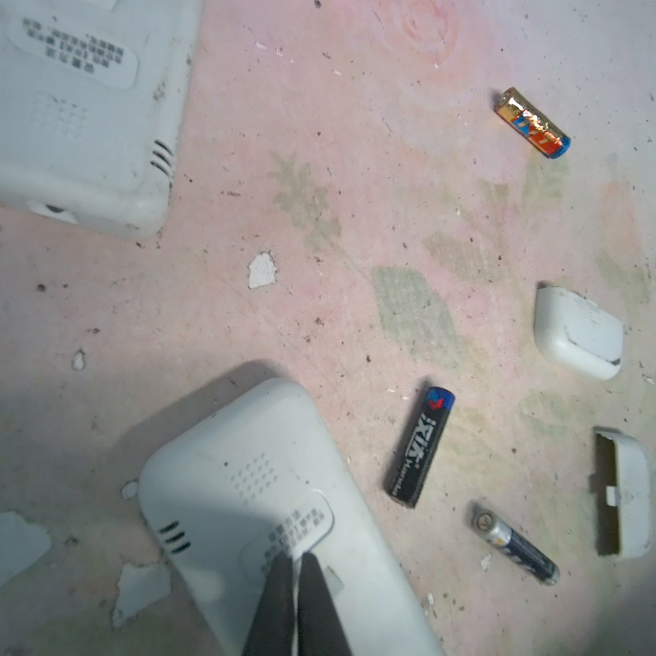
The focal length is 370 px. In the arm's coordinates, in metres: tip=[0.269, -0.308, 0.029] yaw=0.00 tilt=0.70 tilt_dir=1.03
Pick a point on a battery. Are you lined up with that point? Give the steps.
Battery: pixel (413, 466)
Where the gripper would land, going straight down: (279, 562)
Error right in the image ≈ 0.054 m
Error up in the image ≈ 0.019 m
Image right, in the arm's axes = (cos(yaw), sin(yaw)) = (cos(0.00), sin(0.00)) = (1.000, 0.000)
Image up, in the arm's axes = (-sin(yaw), cos(yaw)) = (0.000, 1.000)
Move = error right * image right + error up * image up = 0.054 * (1.000, 0.000) + 0.019 * (0.000, 1.000) = (0.054, 0.019) m
Goal = tip + move = (0.269, -0.308) + (0.054, 0.019) = (0.323, -0.289) m
Distance to move = sqrt(0.054^2 + 0.019^2) = 0.057 m
Lined up (within 0.02 m)? 0.057 >= 0.02, so no
